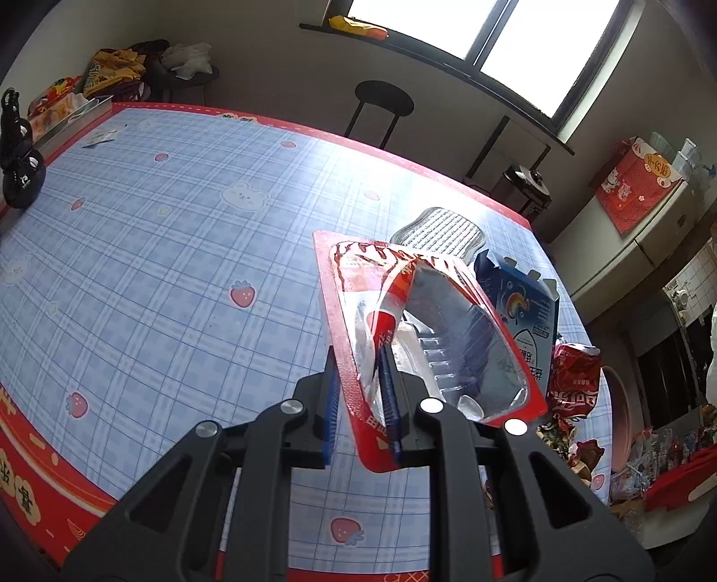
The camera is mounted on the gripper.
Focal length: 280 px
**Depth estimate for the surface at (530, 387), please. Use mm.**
About 123mm.

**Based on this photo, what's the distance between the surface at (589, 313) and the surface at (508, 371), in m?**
About 1.961m.

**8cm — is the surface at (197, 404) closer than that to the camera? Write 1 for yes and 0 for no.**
0

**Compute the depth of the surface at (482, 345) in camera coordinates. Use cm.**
About 14.6cm.

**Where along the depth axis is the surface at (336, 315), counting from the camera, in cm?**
About 12.3cm.

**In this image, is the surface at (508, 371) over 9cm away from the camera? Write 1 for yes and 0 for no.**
1

